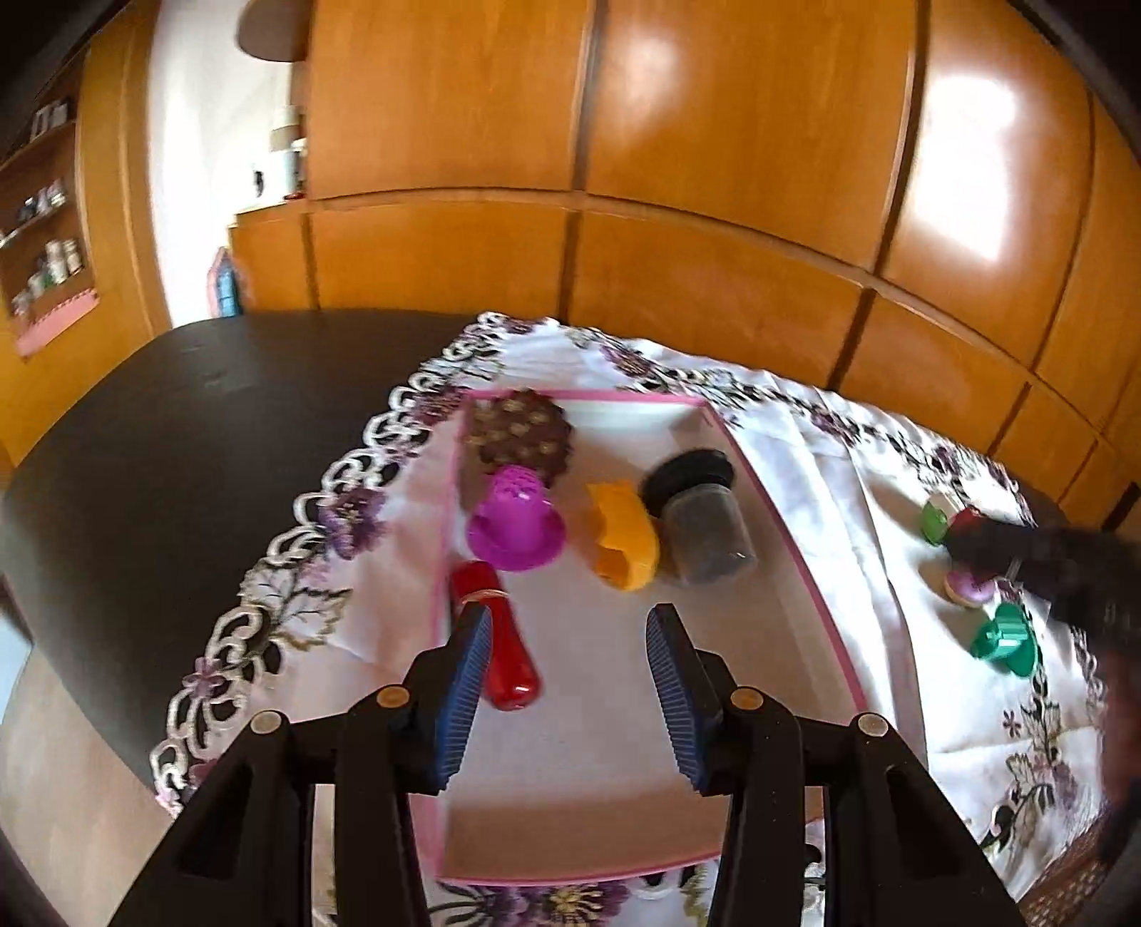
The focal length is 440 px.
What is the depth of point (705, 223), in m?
0.418
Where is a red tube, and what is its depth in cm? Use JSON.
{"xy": [510, 663], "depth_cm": 17.3}
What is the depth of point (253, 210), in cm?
47.9
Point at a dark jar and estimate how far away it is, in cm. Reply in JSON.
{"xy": [703, 524], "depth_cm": 22.6}
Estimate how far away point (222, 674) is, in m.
0.163
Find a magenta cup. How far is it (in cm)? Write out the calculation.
Position in the image: (514, 524)
Edges: (479, 501), (564, 546)
Apparent size = √((564 - 479)² + (546 - 501)²) = 96 px
True size ≈ 5.5 cm
Distance = focal length · true size / apparent size = 440 · 5.5 / 96 = 25.2 cm
